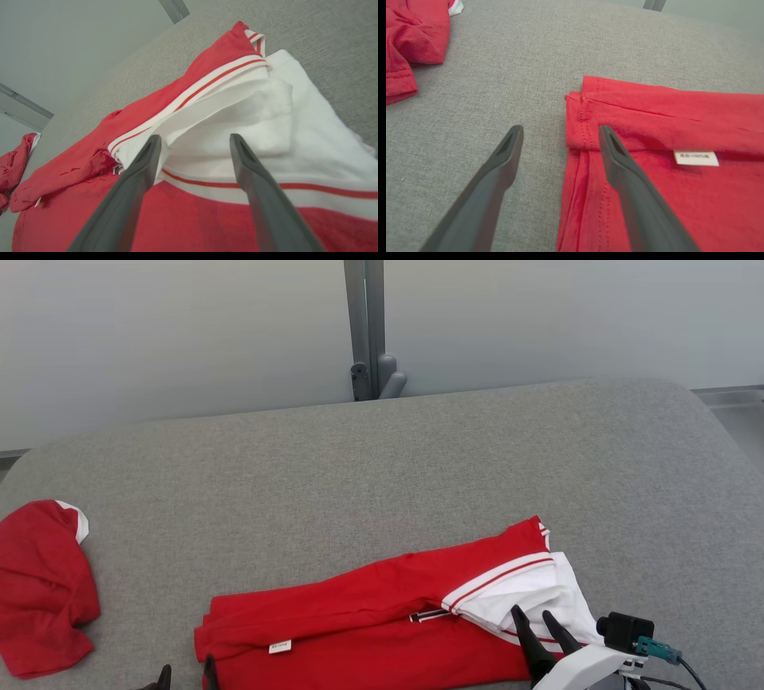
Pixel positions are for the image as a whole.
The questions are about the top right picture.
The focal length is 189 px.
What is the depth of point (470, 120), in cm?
15.1
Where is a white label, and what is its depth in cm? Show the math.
Position in the image: (695, 157)
Opposite edges: (674, 157), (717, 159)
Size in the image = √((717 − 674)² + (159 − 157)²) = 43 px
Real size ≈ 2.8 cm
Depth = focal length × real size / size in the image = 189 × 2.8 / 43 = 12.3 cm
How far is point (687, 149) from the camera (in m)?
0.125
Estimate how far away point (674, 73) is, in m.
0.203
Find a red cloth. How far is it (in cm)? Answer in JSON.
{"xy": [694, 119], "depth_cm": 13.4}
